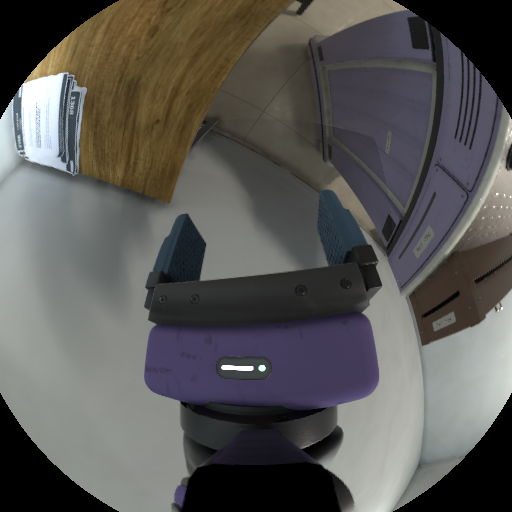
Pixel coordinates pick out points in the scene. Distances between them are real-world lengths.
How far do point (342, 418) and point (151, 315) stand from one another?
1.852 feet

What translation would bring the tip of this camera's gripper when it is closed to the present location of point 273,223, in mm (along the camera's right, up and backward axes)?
(58, 79, -436)

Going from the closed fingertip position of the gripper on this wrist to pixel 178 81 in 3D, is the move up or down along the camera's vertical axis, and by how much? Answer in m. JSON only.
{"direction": "up", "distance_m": 0.238}

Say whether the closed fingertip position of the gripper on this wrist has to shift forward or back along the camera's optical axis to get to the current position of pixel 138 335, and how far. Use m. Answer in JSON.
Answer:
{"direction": "forward", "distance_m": 0.081}

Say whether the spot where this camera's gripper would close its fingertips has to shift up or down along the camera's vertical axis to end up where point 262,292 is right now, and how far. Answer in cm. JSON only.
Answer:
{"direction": "down", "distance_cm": 4.1}

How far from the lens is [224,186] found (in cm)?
52.8

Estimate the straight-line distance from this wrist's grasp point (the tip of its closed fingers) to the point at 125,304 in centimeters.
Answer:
25.3

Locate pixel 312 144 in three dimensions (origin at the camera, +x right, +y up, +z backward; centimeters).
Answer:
(34.3, 67.8, -87.5)

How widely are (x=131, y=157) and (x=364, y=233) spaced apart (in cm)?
161.4

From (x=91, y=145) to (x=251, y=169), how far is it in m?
0.62

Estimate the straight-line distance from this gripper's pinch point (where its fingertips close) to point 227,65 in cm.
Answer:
25.1

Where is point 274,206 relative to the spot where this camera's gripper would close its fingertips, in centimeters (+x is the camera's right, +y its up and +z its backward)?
(6.9, 15.6, -50.2)

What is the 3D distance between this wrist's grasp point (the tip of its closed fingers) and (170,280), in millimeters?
74

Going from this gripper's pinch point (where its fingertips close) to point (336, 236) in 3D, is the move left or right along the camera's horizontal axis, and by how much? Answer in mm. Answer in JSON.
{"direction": "right", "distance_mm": 45}

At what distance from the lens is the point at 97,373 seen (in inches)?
5.37

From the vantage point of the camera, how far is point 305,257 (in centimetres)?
56.5

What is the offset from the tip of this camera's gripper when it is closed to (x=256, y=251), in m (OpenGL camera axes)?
(0.002, -0.016, -0.322)

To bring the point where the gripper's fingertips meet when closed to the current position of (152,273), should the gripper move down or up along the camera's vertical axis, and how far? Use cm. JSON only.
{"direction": "down", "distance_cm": 3.8}

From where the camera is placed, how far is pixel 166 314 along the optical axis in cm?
6.7

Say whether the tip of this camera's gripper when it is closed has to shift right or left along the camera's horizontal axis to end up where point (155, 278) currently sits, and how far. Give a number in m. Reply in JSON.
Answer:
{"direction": "left", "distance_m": 0.056}
